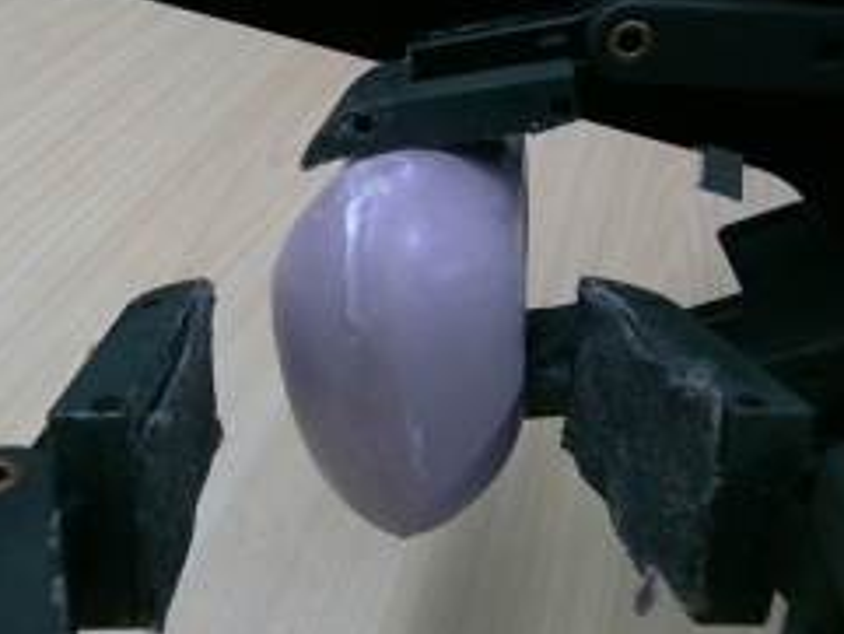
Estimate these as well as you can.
1. Quick check: the soap near (404, 334) wider than 0.6 inches?
Yes
2. Depth reading at the soap near (404, 334)? (Unit: inches) No need to be exact.
Its depth is about 3 inches.
